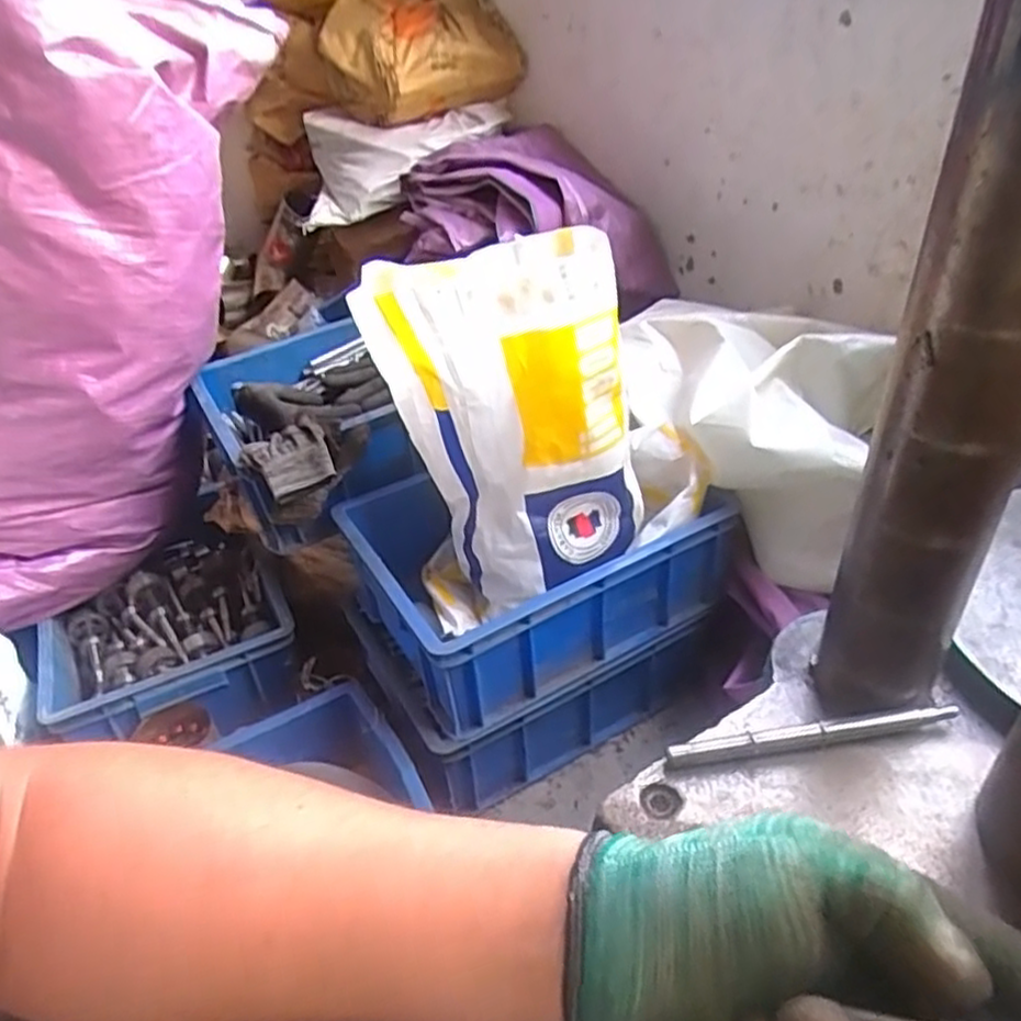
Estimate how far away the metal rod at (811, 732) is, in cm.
42.9
